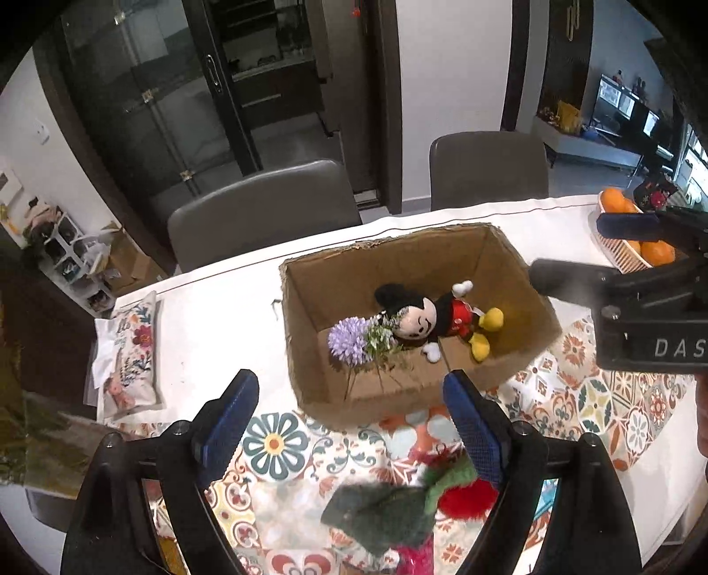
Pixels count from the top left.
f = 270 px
- Starting a slow downward pan at the top of the picture, which would a viewer see before the other: the purple artificial flower at (348, 336) or the red pompom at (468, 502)?
= the purple artificial flower
- Which side of the purple artificial flower at (348, 336), left or right in the image, would need padding to protect it from a sideways knock against the red pompom?
= right
- Which direction, left or right, would the red pompom need to go to end up on the other side of the purple artificial flower at (348, 336) as seen by the camera?
= left
- After rotating the image 180 degrees, would the red pompom be shown lower than the purple artificial flower at (348, 336)?
= no
